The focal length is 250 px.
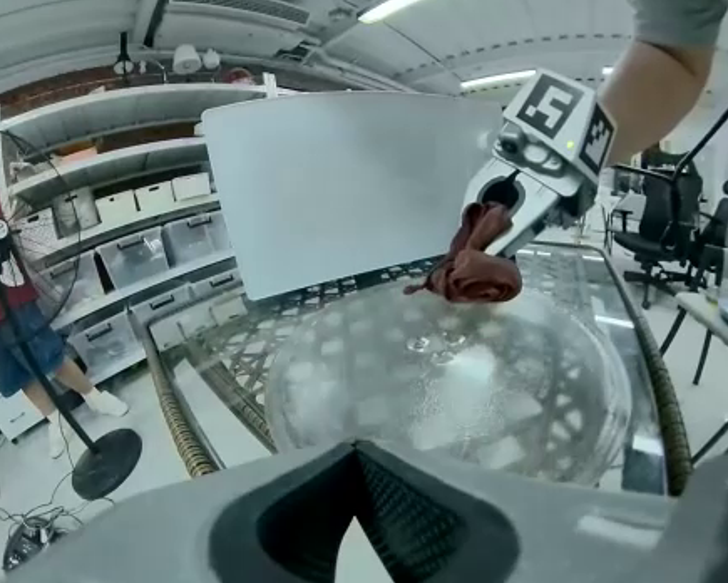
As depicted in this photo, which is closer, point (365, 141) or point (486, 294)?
point (486, 294)

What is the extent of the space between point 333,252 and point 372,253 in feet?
0.193

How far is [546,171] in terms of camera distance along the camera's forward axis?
198 millimetres

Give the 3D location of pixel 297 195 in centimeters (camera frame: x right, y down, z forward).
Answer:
(-8.3, -12.3, 30.7)

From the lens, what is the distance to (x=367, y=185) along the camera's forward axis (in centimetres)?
33.7

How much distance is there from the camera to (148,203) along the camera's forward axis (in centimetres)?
129.1

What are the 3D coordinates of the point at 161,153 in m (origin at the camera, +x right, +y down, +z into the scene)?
(-1.369, -0.995, 1.364)

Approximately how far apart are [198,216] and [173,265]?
380 mm

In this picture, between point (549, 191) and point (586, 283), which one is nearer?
point (549, 191)

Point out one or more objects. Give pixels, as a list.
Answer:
- plate (491, 394)
- cloth (476, 272)

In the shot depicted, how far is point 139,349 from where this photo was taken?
1338 mm

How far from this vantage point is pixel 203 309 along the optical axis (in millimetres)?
382

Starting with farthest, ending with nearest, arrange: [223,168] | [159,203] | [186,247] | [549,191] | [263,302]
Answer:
[186,247] > [159,203] > [263,302] > [223,168] > [549,191]

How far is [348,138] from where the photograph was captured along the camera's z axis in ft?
1.011

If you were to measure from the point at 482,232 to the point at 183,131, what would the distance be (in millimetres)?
2708

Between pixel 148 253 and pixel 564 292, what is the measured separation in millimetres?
1940

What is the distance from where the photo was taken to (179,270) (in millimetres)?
1492

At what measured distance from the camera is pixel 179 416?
144 millimetres
